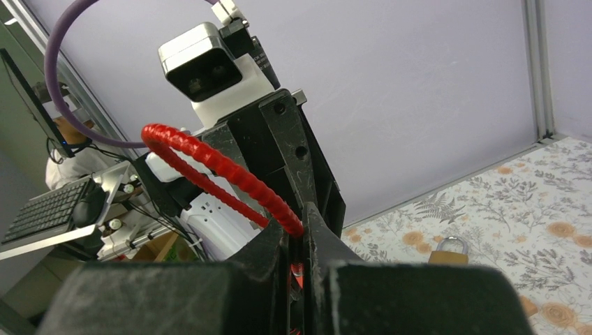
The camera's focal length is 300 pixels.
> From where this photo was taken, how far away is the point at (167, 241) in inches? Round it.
roughly 38 inches
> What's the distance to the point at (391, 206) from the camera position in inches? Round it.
roughly 35 inches
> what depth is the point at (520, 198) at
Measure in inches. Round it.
roughly 26 inches
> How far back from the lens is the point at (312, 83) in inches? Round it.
roughly 29 inches
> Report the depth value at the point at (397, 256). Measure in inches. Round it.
roughly 26 inches
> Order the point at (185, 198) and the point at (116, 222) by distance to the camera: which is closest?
the point at (185, 198)
